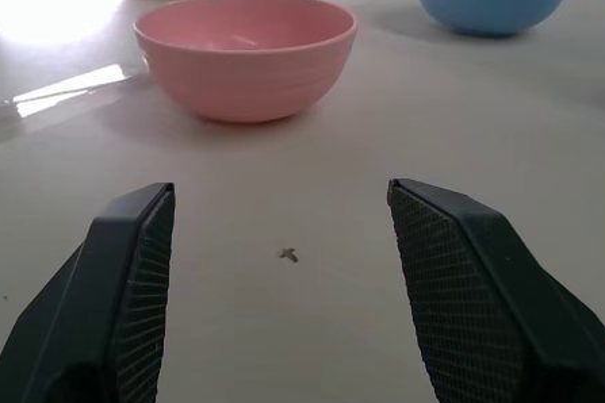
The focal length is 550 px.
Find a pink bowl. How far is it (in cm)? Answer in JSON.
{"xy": [293, 54], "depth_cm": 26.5}
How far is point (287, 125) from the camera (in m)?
0.317
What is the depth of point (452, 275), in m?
0.076
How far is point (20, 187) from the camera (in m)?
0.270
